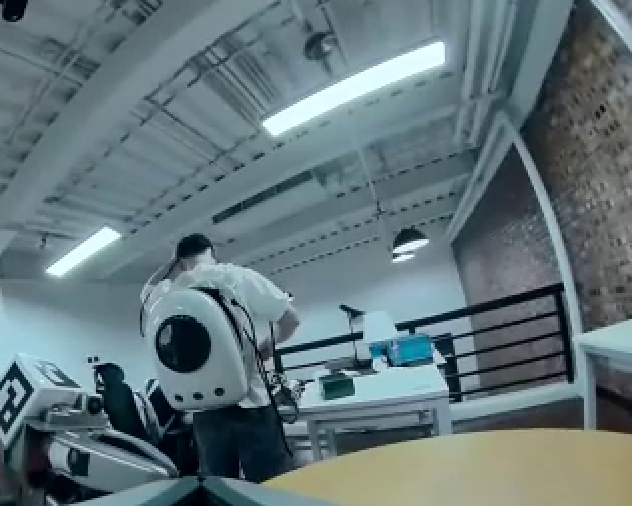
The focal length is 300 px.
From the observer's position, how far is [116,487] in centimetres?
14.9

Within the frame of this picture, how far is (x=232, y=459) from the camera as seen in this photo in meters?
1.07

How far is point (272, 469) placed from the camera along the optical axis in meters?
1.05

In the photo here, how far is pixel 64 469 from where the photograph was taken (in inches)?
5.60

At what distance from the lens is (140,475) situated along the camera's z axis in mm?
159

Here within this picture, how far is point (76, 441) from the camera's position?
6.39 inches
